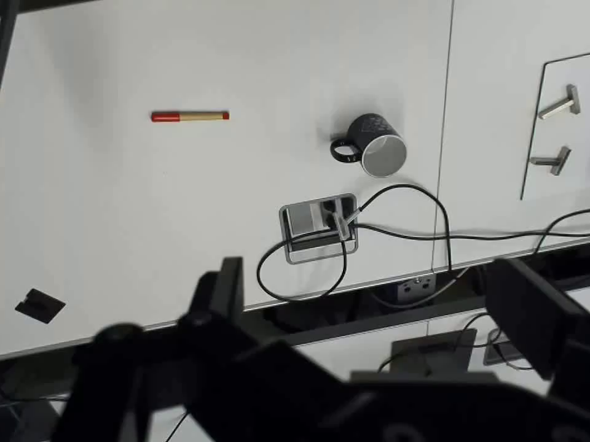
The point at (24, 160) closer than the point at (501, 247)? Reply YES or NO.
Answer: YES
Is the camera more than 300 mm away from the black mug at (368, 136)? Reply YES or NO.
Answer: YES
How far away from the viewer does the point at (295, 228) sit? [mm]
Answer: 938
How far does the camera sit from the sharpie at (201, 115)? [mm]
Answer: 777
